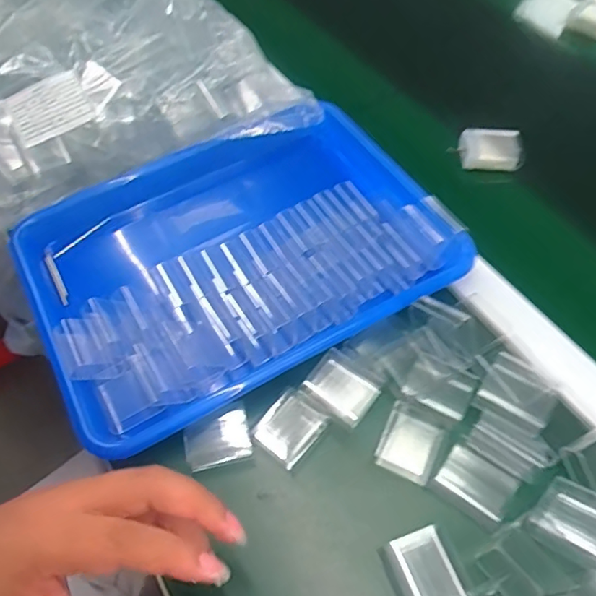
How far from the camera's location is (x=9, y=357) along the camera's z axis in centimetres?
102.2

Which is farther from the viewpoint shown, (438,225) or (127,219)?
(127,219)

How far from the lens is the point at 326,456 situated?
1.192 ft

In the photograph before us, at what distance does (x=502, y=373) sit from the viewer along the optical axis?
1.236 ft

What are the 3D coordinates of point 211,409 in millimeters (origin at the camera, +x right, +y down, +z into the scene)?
(-60, 77, 359)

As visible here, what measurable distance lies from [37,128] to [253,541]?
0.381 meters

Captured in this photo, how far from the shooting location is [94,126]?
1.511 feet

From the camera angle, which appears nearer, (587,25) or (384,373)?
(384,373)

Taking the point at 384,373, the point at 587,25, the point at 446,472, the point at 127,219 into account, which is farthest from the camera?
the point at 587,25

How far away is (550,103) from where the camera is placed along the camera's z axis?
70.2cm

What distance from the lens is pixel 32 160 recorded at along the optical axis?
0.464m

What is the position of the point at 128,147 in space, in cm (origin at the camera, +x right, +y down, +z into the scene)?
(-16.3, -14.5, 50.2)

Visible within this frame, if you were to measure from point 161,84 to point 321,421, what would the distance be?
32.1 cm

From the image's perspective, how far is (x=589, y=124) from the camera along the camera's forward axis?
68.9 cm

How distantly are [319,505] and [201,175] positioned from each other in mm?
320

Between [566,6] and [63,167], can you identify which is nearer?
[63,167]

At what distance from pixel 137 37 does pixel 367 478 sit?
0.436 meters

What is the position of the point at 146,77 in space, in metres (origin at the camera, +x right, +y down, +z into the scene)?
(-0.136, -0.197, 0.467)

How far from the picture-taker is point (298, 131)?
0.508 meters

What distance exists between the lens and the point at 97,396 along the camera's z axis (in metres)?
0.381

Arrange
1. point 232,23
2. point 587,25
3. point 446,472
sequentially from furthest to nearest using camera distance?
point 587,25, point 232,23, point 446,472

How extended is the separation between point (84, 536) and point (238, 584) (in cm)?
12.5
